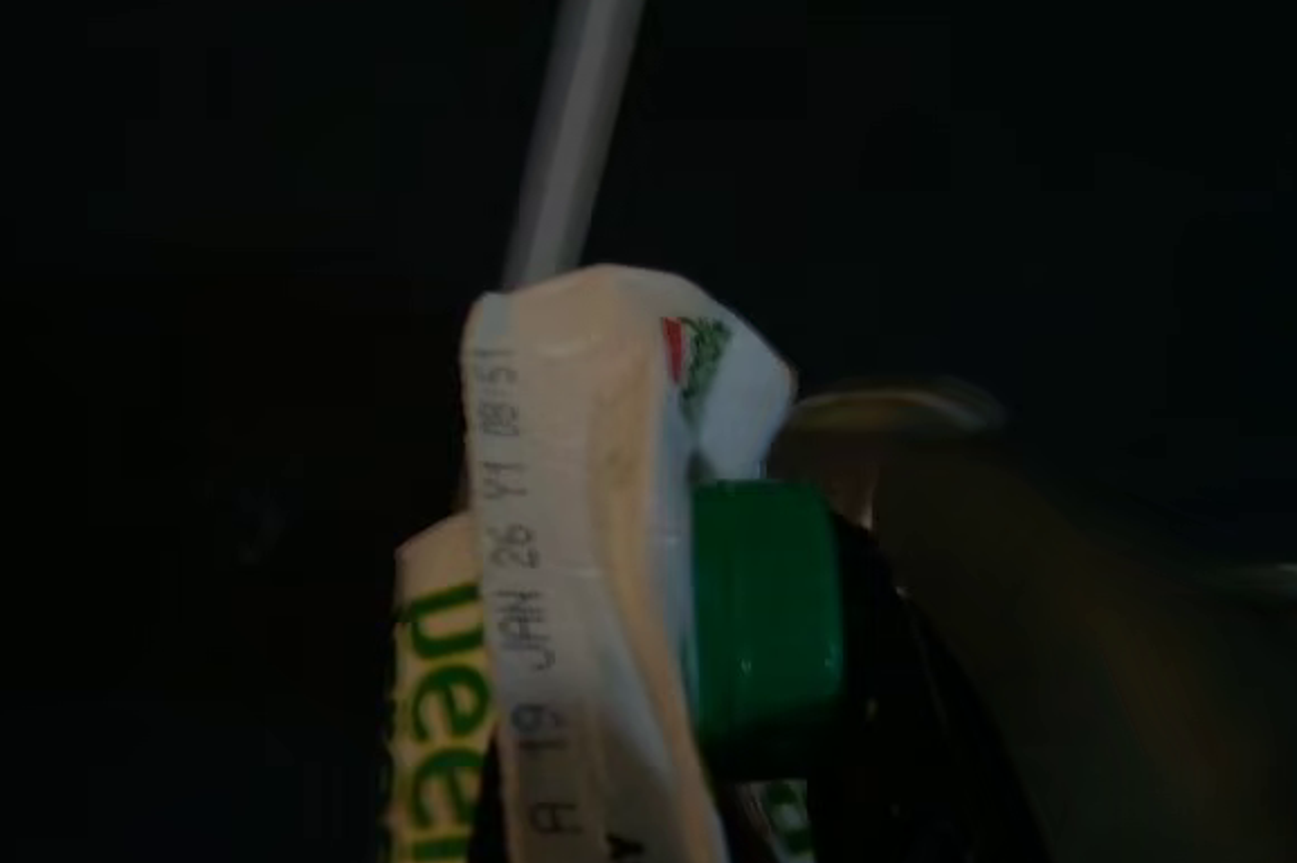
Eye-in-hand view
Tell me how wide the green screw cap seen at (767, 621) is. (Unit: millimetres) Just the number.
13

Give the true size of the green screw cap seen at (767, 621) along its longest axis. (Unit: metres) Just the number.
0.026

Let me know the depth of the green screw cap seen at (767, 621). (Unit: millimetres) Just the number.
77

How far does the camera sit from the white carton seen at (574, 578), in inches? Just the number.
2.9

